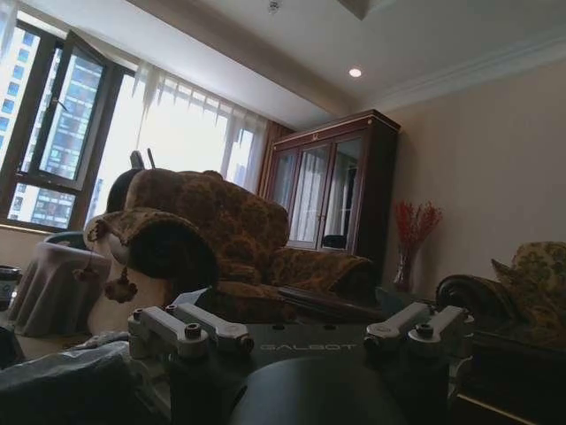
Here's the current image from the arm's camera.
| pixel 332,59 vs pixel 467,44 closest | pixel 467,44 |
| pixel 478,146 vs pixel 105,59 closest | pixel 478,146 |
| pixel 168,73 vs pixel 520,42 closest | pixel 520,42 |
